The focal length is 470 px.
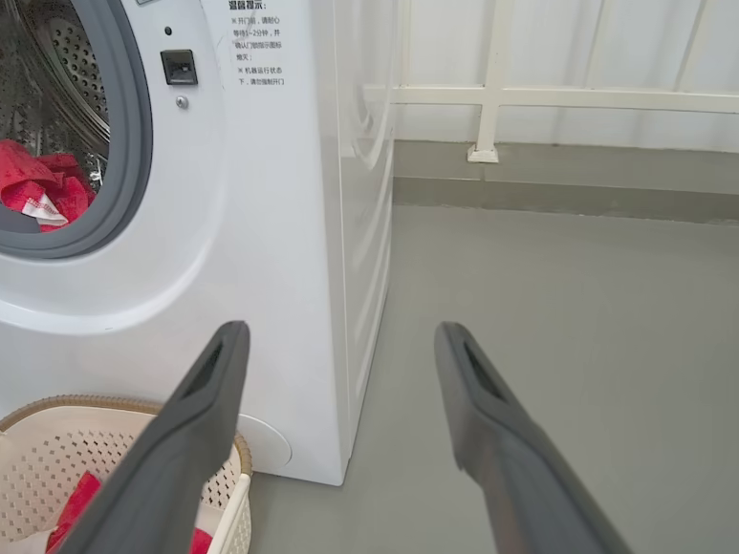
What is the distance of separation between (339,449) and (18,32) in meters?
0.775

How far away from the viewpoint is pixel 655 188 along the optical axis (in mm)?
1108

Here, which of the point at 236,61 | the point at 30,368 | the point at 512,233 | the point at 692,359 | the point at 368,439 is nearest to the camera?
the point at 236,61

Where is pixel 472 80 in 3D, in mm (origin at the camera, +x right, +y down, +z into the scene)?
(256, -497, 1234)

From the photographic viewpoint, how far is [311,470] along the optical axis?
1.760 feet

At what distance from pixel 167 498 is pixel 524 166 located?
4.168ft

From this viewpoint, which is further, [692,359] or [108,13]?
[692,359]

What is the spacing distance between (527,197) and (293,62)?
0.976 metres

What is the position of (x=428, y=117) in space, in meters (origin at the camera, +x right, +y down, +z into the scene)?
(0.156, -0.435, 1.321)

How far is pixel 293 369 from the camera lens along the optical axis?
0.438 metres

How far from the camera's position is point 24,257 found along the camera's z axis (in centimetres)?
44.2

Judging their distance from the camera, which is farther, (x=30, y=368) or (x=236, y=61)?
(x=30, y=368)

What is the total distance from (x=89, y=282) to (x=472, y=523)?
0.497m

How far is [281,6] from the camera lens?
0.269 meters

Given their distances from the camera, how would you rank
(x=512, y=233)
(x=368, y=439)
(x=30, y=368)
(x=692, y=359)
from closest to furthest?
(x=30, y=368)
(x=368, y=439)
(x=692, y=359)
(x=512, y=233)

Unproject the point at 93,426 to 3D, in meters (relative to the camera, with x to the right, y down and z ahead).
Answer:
(-0.323, 0.175, 0.510)

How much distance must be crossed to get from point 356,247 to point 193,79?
21.7 cm

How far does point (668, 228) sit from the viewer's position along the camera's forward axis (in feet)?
3.625

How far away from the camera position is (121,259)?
41.8 cm

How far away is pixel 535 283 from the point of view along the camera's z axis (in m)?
0.940

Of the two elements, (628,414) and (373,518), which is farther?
(628,414)

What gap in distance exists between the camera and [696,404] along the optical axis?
69.2 centimetres

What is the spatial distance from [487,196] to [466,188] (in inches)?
2.14
